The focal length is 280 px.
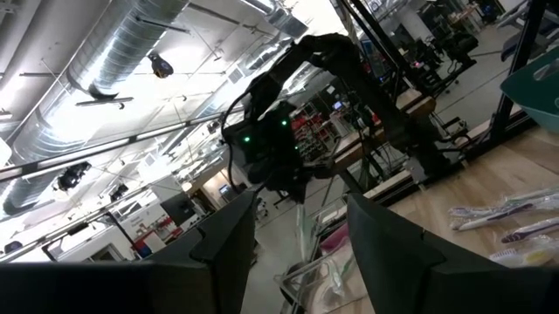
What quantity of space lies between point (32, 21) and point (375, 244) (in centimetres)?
341.1

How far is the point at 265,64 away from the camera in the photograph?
580.1 cm

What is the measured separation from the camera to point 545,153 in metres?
0.508

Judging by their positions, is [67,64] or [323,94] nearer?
[67,64]

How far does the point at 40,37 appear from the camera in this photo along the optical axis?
2.573 meters

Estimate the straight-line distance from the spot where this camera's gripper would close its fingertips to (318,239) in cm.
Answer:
80.0

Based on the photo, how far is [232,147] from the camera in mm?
512

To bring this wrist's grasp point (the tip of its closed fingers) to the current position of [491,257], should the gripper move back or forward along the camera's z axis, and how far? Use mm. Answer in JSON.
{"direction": "forward", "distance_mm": 283}

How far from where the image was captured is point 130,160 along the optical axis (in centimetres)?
534.3

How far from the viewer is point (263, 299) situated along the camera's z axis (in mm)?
3005

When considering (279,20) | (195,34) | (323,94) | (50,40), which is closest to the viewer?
(50,40)

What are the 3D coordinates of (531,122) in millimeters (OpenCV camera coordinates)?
(563, -83, 630)

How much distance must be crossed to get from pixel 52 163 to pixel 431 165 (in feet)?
13.940

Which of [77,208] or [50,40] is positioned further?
[77,208]

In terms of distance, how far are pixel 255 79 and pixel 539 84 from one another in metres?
0.542

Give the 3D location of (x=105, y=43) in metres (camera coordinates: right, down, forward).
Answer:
(-1.692, -1.118, 2.689)

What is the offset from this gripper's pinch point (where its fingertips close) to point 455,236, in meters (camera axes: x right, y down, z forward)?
(0.288, 0.114, 0.370)

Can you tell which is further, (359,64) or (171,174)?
(171,174)

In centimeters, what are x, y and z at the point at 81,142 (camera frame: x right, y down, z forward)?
(-256.8, -21.6, 360.2)

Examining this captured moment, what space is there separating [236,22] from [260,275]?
156.38 inches

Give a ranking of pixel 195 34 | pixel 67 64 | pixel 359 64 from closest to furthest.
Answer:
pixel 359 64
pixel 67 64
pixel 195 34

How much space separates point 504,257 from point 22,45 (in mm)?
3587

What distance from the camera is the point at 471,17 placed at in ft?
14.341

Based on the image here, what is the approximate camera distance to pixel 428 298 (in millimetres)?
59

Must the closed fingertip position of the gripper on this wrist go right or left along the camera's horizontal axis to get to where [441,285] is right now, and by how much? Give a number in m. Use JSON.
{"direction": "right", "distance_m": 0.021}

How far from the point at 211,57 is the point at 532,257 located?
17.236ft

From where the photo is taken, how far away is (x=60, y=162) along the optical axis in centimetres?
355.6
